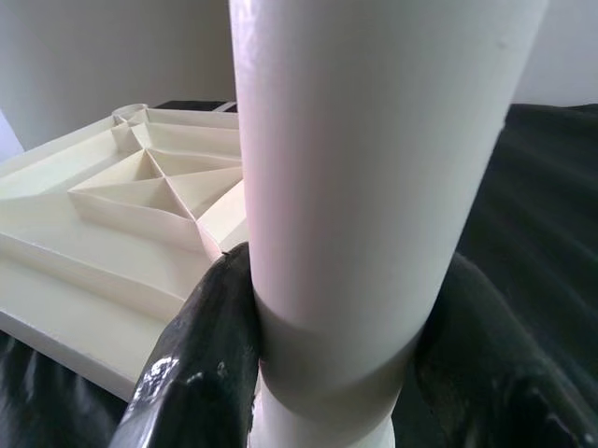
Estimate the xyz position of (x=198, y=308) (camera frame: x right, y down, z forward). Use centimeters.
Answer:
(-1.7, 1.5, 6.5)

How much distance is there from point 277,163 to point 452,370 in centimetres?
4.4

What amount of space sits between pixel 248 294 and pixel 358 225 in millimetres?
27

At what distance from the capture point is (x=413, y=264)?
57 mm

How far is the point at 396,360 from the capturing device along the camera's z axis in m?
0.069

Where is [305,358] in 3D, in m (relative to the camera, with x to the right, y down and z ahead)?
(0.001, 0.025, 0.067)

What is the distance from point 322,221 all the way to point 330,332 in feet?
0.066

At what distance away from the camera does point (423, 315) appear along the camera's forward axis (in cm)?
6.6

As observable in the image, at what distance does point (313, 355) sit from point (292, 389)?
1.4 cm

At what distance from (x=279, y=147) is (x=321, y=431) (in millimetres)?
61

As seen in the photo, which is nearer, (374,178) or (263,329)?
(374,178)

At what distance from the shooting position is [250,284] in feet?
0.234

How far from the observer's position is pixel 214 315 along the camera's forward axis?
0.063 metres

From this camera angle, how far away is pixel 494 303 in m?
0.062

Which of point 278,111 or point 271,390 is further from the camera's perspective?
point 271,390

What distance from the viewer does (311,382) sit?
7.0cm

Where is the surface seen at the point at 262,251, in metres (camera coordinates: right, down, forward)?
(-0.006, 0.005, 0.062)

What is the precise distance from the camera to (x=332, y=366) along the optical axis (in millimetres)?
66

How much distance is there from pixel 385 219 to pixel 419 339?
0.098ft

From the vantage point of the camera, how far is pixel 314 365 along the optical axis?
67 mm

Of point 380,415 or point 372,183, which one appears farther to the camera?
point 380,415
